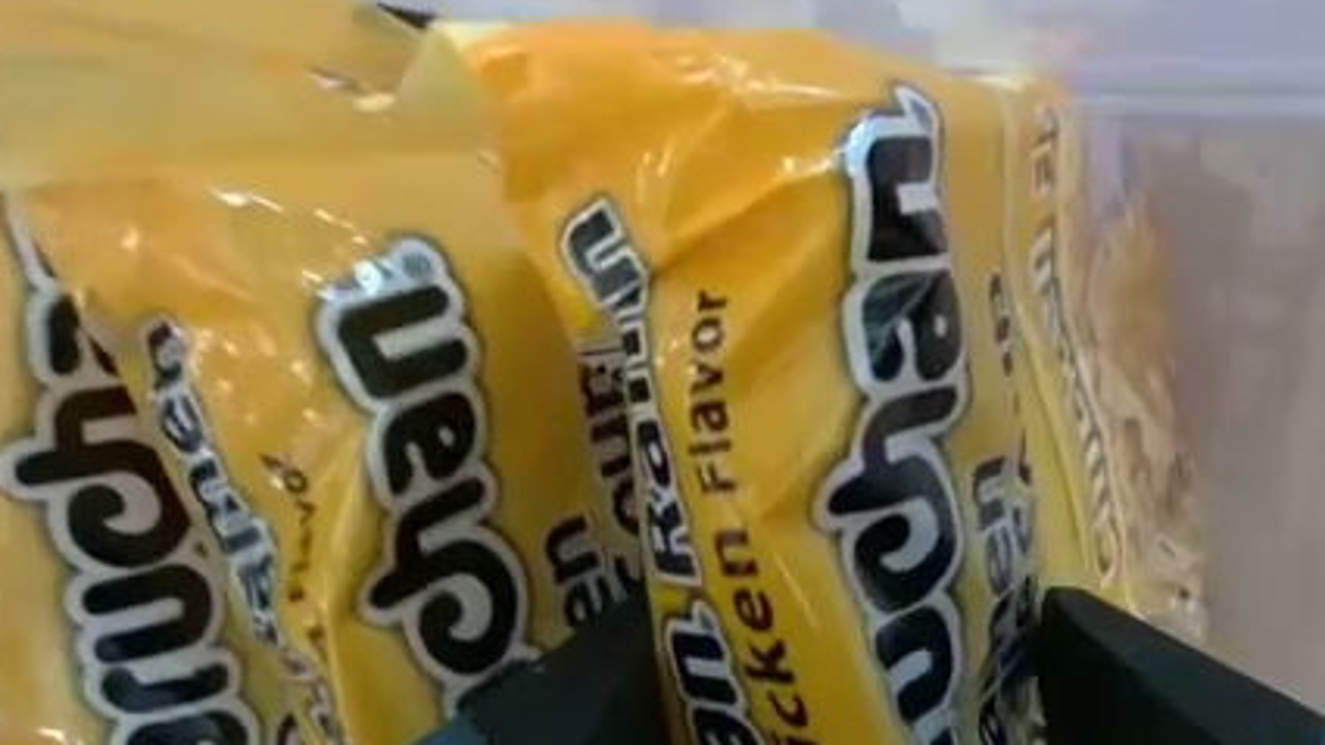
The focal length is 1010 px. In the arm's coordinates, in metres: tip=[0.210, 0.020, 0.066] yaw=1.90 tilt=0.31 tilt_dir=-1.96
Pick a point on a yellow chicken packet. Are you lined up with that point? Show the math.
Yellow chicken packet: at (830, 472)
Going straight down, the gripper lands at: (853, 626)
Error right in the image ~ 0.002 m
Error up in the image ~ 0.021 m
Image right, in the arm's axes = (cos(yaw), sin(yaw)) = (cos(1.90), sin(1.90)) = (-0.323, 0.946)
Image up, in the arm's axes = (-sin(yaw), cos(yaw)) = (-0.946, -0.323)
Move = error right * image right + error up * image up = 0.002 * (-0.323, 0.946) + 0.021 * (-0.946, -0.323) = (-0.021, -0.005) m
New position = tip + move = (0.210, 0.020) + (-0.021, -0.005) = (0.189, 0.015) m
Distance to move = sqrt((-0.021)**2 + (-0.005)**2) = 0.022 m
Lined up (within 0.02 m)? 0.022 >= 0.02, so no
